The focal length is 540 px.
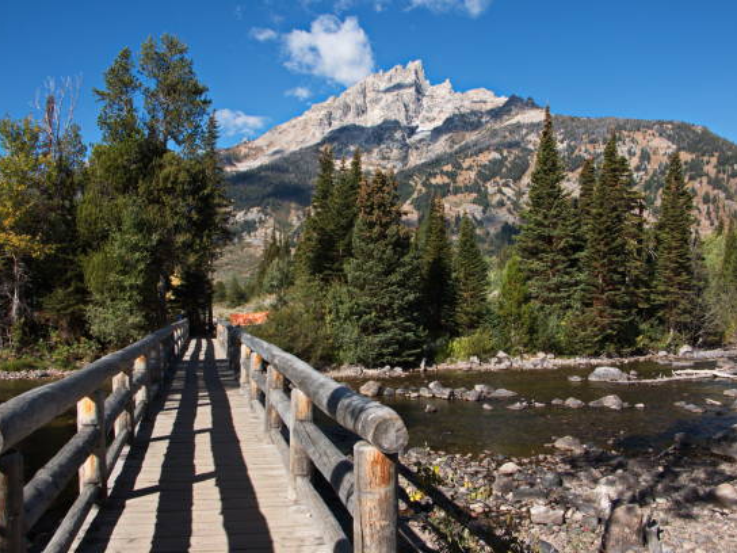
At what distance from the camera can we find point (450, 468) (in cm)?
1152

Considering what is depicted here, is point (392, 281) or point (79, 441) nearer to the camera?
point (79, 441)

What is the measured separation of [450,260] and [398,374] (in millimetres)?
15004

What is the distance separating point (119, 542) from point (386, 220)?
2609cm

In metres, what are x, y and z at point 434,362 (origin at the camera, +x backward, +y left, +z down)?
(-31.73, -3.87, 5.08)

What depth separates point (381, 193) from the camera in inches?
1164

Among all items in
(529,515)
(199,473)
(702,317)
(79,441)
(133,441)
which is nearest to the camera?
(79,441)

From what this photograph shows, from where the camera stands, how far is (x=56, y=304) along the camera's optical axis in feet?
83.2

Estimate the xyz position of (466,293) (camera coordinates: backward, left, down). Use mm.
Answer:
(-37020, -6749, 1166)

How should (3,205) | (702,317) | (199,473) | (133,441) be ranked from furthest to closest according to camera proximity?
(702,317)
(3,205)
(133,441)
(199,473)

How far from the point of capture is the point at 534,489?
1030 centimetres

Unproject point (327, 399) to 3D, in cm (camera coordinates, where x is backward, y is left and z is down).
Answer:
(-328, 25, 75)

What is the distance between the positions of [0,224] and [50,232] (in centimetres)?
210

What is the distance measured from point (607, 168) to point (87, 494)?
37.8 m

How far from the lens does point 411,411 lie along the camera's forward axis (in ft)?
59.1

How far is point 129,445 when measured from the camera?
6187 millimetres

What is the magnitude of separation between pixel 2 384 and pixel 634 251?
37309 millimetres

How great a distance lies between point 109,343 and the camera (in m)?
26.1

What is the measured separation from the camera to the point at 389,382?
25.0 metres

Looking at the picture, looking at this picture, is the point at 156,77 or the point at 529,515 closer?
the point at 529,515

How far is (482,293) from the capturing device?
37.5m

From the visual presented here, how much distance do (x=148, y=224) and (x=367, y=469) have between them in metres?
23.8

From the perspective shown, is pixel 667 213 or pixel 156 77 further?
pixel 667 213
